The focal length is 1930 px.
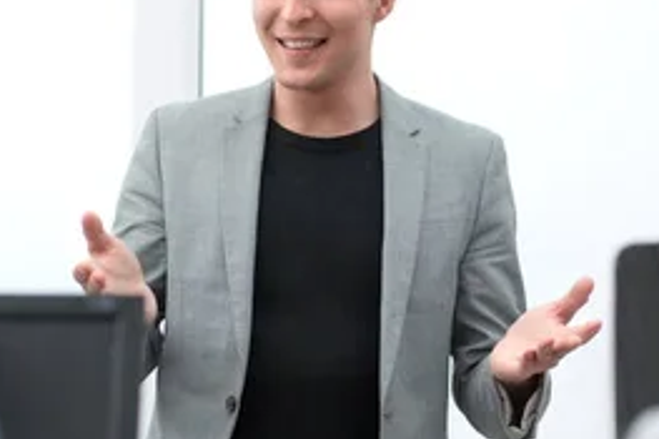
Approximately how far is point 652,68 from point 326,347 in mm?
1189

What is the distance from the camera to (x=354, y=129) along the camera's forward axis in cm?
251

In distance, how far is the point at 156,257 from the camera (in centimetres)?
247

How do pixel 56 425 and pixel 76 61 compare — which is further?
pixel 76 61

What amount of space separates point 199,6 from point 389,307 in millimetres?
1862

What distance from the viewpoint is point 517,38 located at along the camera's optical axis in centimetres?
359

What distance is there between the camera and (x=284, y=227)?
244cm

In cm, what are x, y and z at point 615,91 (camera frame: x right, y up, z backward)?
(50, 22, -341)

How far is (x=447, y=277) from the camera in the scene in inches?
96.1

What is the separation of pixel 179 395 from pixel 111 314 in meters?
0.97

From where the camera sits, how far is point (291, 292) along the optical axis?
2403 mm

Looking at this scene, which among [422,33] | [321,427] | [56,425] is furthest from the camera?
[422,33]

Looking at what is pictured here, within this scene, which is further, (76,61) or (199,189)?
(76,61)

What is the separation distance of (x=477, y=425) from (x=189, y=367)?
0.37 metres

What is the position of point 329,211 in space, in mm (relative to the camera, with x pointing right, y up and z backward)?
(0, 10, -2450)

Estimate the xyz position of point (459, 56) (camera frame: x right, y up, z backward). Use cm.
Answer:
(25, 31, -369)

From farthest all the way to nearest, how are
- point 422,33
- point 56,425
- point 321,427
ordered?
1. point 422,33
2. point 321,427
3. point 56,425

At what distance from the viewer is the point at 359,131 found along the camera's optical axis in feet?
8.22

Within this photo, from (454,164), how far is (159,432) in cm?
51

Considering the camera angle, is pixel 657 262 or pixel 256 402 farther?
pixel 256 402

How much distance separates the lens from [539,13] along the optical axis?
140 inches

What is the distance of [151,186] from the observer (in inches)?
98.9

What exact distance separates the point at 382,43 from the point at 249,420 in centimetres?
157
